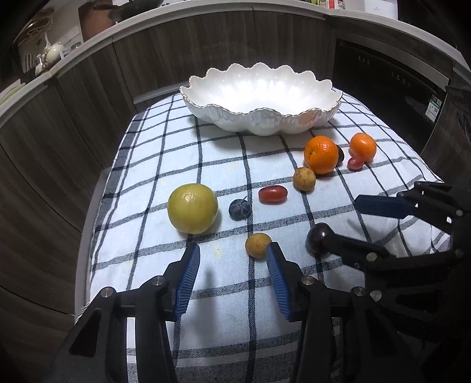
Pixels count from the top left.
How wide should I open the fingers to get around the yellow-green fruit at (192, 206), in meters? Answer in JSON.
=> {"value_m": 0.044}
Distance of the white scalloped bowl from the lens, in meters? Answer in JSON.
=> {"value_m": 0.333}
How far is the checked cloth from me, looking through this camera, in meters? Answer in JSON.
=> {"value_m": 0.112}
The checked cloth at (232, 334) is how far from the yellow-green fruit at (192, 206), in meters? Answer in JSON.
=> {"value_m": 0.109}
